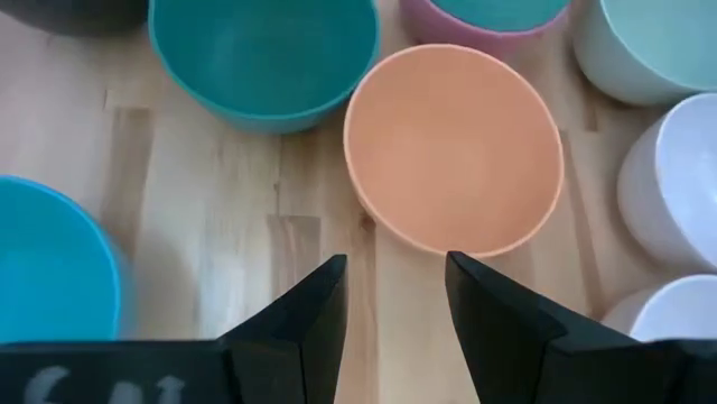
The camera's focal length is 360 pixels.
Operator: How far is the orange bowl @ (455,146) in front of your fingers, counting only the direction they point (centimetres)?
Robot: Approximately 21 cm.
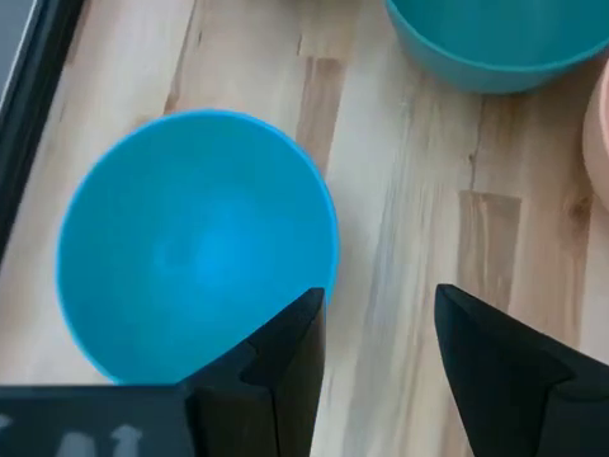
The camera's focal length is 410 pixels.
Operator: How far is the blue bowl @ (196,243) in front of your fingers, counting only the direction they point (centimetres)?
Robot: Approximately 16 cm.
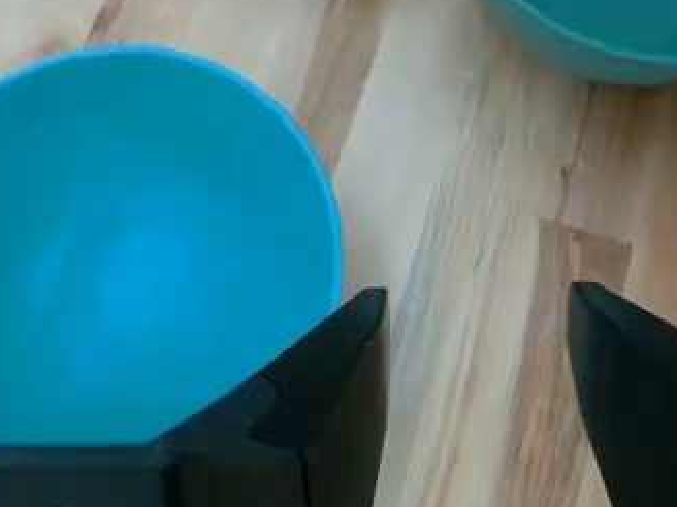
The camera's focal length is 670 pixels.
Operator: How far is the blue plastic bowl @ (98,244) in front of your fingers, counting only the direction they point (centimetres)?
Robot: Approximately 15 cm.
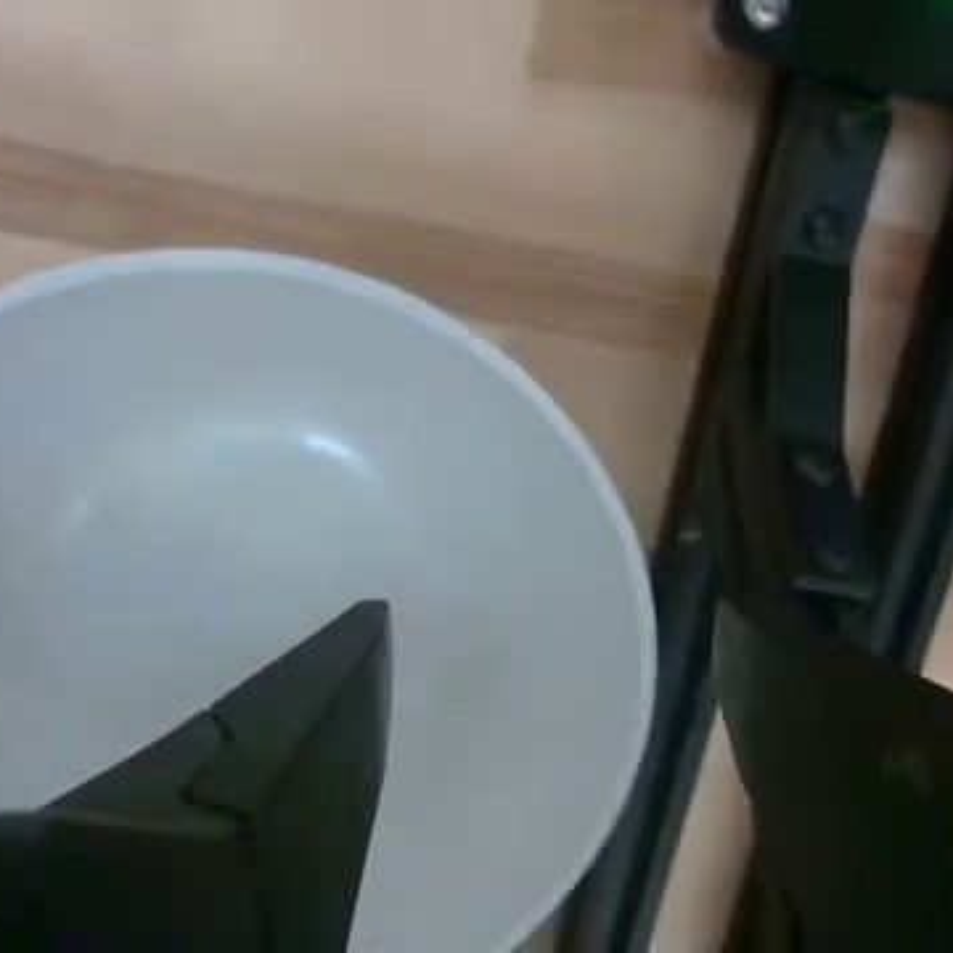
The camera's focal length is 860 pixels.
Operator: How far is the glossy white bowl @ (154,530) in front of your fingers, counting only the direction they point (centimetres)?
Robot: Approximately 8 cm.
